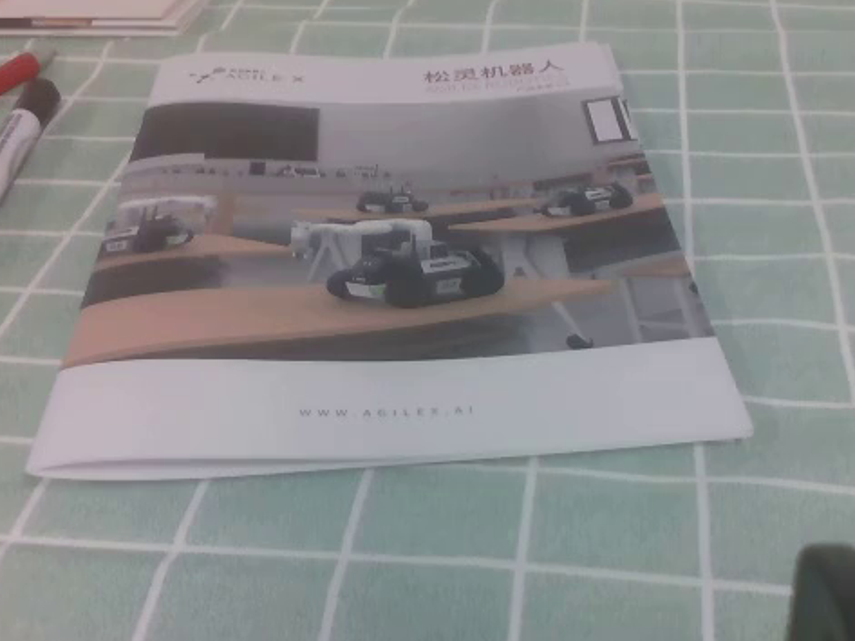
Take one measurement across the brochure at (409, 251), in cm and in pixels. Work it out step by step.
Physical span ≈ 21.0 cm
Opposite edges: (92, 273), (675, 234)
Span in the image = √((675 - 92)² + (273 - 234)²) = 584 px
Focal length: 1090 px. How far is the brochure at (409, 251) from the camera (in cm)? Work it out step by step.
Distance = focal length · physical span / span in the image = 1090 · 21.0 / 584 = 39.2 cm
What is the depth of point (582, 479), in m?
0.310
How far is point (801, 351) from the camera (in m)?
0.348
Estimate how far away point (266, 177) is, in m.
0.441
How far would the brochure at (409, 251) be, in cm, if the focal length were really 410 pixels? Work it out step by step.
Distance = focal length · physical span / span in the image = 410 · 21.0 / 584 = 14.7 cm
